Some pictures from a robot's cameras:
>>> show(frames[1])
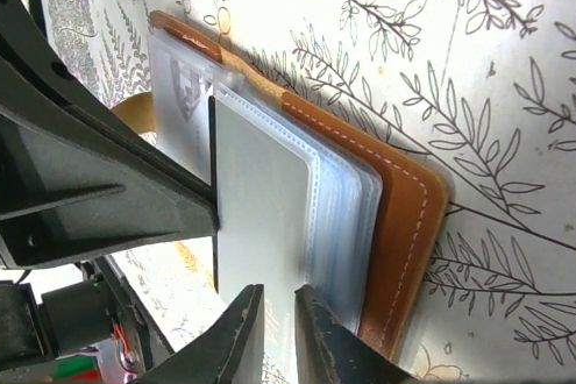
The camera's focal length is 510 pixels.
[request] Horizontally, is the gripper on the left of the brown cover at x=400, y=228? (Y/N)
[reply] Y
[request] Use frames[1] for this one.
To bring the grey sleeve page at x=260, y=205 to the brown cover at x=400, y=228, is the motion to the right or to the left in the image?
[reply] right
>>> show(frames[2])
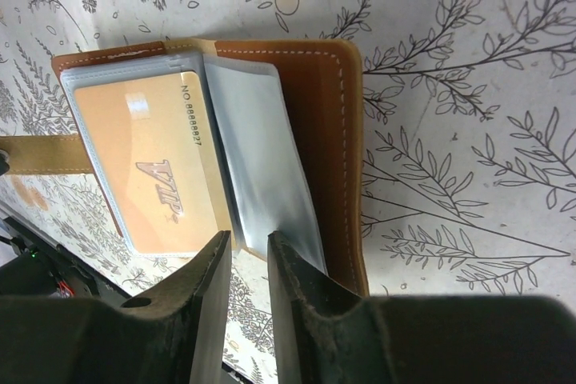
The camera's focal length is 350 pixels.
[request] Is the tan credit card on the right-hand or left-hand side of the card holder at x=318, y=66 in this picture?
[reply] left
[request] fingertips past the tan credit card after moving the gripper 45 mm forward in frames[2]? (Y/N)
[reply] Y
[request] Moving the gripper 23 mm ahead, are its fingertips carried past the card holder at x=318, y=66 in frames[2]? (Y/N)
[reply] Y
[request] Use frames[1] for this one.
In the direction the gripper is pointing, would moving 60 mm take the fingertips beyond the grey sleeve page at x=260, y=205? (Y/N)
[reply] Y
